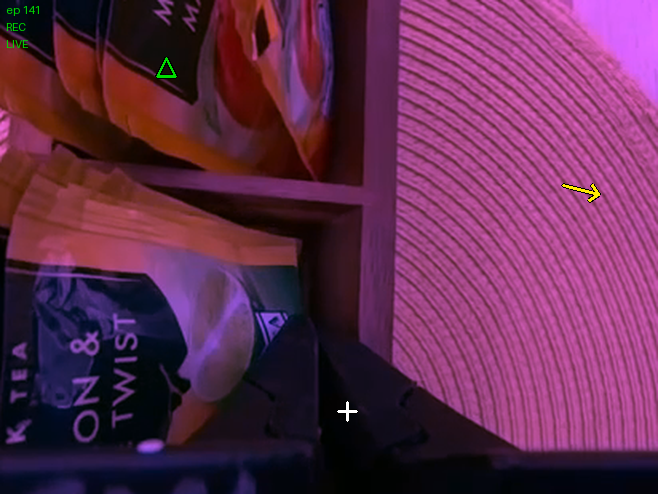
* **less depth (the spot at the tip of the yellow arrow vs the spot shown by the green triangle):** spot shown by the green triangle
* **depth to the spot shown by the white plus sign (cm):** 7.6
